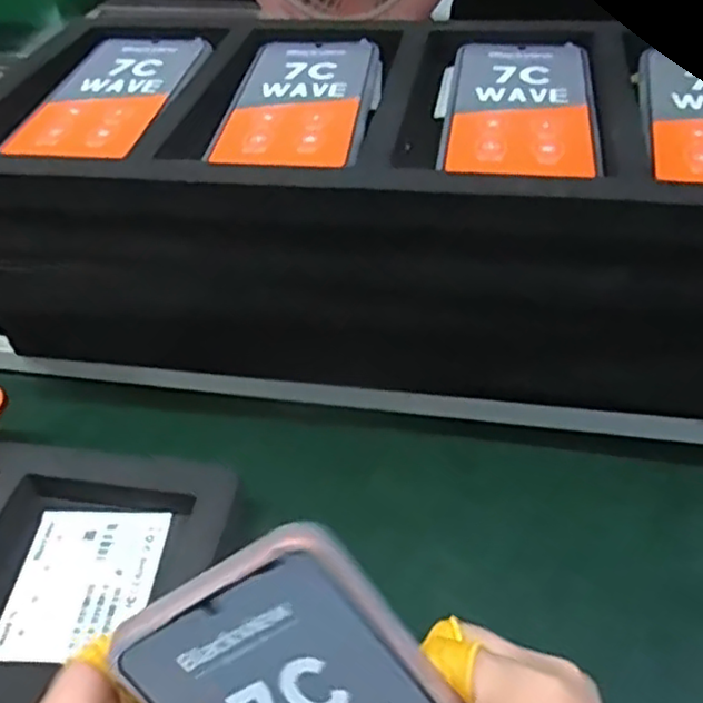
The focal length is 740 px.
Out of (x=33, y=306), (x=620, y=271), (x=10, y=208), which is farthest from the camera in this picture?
(x=33, y=306)

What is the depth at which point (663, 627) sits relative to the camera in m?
0.345

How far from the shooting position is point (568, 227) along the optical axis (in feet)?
1.067

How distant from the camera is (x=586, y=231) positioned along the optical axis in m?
0.325

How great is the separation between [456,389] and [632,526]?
11.9 cm

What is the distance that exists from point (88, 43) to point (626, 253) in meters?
0.375

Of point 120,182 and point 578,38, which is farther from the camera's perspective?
point 578,38

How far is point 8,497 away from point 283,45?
32.0 cm

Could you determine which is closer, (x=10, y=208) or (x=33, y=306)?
(x=10, y=208)

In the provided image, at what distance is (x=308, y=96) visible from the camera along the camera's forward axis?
42.7 cm

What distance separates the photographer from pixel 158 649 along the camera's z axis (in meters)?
0.220

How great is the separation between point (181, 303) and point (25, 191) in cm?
9.4

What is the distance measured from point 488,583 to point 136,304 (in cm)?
24.1

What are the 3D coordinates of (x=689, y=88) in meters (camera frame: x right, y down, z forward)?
(0.183, -0.143, 0.403)

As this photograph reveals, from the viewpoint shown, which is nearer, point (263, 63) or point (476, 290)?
point (476, 290)

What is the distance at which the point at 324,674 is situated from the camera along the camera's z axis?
0.223 m

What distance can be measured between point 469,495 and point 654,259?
159mm

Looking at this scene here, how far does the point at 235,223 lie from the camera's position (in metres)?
0.354

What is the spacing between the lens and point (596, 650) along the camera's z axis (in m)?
0.348

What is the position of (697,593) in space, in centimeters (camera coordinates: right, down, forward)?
(16.5, 11.5, 35.2)

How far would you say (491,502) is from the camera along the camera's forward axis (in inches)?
15.88

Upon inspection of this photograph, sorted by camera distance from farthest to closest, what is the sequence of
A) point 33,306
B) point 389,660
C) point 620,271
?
point 33,306 > point 620,271 > point 389,660

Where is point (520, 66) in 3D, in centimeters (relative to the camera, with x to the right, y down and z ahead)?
(9.9, -16.8, 43.7)
